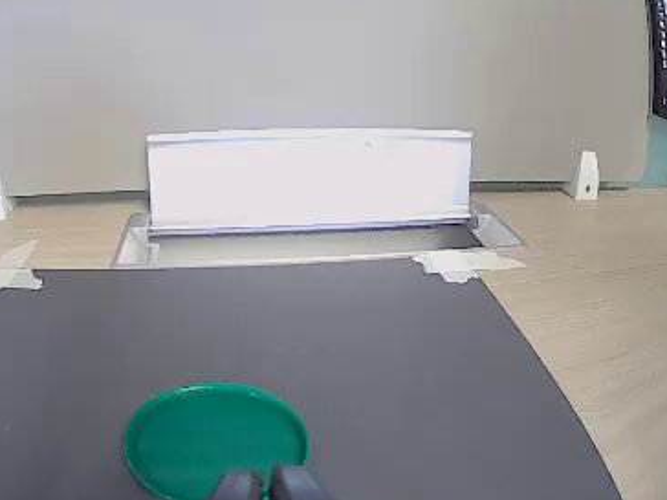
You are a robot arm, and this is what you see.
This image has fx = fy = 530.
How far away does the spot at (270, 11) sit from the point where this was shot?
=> ~42.1 cm
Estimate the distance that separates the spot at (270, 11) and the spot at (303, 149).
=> ~13.3 cm
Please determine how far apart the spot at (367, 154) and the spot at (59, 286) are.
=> ~30.1 cm
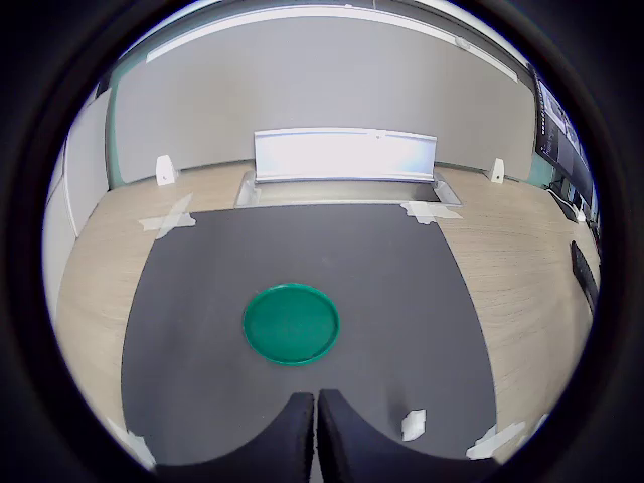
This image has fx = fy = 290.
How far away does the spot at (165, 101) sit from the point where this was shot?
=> ~33.7 cm
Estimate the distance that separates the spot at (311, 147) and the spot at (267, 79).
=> ~14.9 cm
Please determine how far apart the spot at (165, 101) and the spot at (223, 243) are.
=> ~30.9 cm
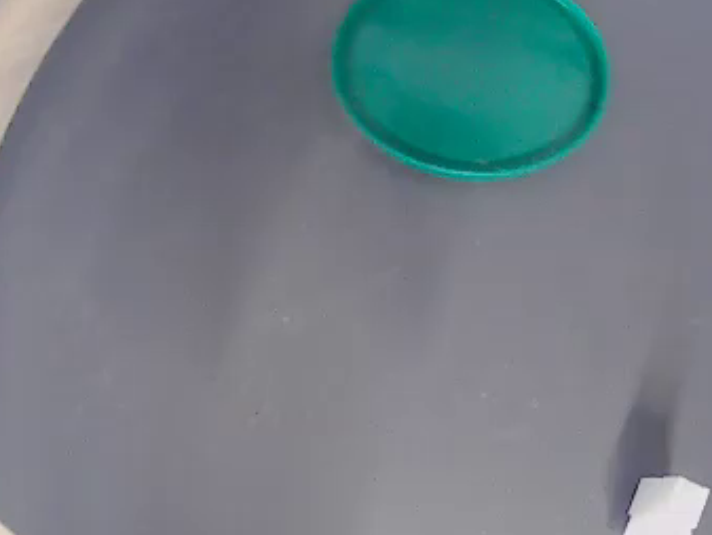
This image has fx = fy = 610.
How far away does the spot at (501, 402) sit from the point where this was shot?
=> ~15.8 cm
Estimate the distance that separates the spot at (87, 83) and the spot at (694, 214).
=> ~22.8 cm
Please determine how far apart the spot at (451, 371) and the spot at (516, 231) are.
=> ~4.3 cm
